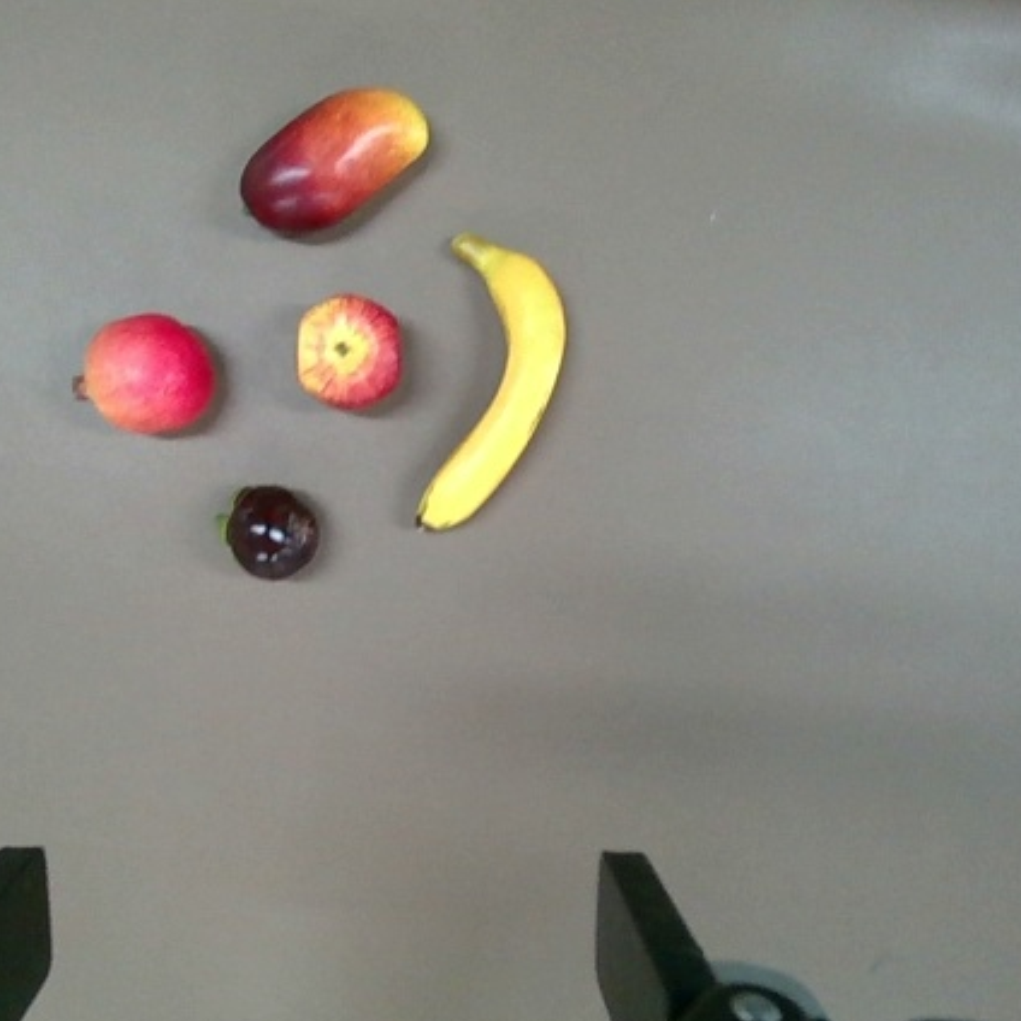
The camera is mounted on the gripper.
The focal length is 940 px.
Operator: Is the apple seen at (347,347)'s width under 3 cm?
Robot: no
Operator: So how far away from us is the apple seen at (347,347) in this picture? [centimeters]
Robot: approx. 56.2 cm
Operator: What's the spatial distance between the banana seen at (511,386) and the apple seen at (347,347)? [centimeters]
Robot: approx. 10.7 cm
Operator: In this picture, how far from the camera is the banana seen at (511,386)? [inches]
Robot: approx. 23.1 in
